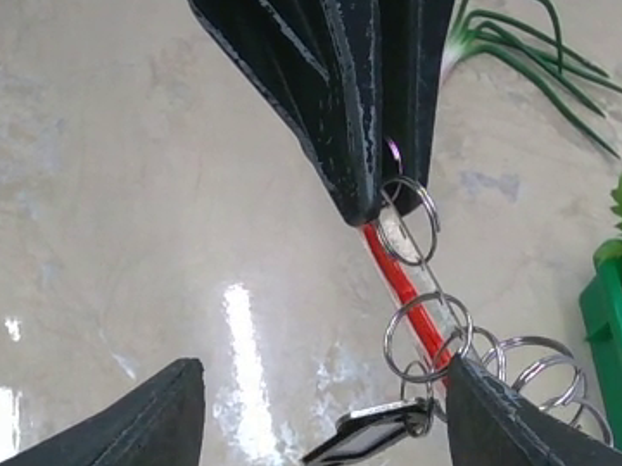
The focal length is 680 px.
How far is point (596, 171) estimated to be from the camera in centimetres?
63.3

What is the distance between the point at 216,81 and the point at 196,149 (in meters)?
0.08

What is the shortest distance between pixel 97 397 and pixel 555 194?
1.381 ft

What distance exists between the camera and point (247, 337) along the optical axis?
484 millimetres

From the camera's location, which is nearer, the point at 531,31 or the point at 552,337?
the point at 552,337

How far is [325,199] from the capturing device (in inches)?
22.14

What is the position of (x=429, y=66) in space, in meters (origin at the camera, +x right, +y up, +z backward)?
(0.028, 0.039, -0.162)

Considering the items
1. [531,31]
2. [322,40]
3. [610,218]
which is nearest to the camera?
[322,40]

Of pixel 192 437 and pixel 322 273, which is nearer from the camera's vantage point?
pixel 192 437

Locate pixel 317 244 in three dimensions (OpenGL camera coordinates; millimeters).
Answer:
(5, -9, -537)

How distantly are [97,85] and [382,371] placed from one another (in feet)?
1.12

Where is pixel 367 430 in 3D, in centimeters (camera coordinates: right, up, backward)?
(1.4, -5.1, -17.1)

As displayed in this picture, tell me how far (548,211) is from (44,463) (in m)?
0.57

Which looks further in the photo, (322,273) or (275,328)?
(322,273)

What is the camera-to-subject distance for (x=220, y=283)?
1.653 ft

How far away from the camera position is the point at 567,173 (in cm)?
62.6

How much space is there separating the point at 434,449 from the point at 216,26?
0.36 m

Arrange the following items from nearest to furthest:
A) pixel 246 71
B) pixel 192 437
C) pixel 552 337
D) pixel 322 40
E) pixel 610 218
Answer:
1. pixel 192 437
2. pixel 322 40
3. pixel 246 71
4. pixel 552 337
5. pixel 610 218

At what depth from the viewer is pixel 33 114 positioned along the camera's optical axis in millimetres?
564

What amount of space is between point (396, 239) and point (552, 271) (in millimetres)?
424

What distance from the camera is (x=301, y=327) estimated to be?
1.623 ft

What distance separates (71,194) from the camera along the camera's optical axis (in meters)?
0.53

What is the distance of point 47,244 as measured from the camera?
19.70 inches
